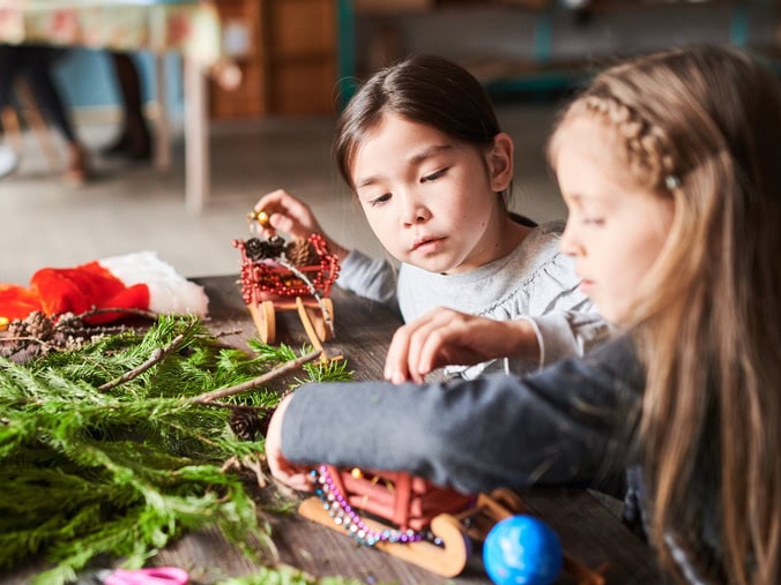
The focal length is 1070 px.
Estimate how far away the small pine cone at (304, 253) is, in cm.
139.5
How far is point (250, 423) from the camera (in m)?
1.015
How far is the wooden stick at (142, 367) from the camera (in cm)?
112.1
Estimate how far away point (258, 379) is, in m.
1.036
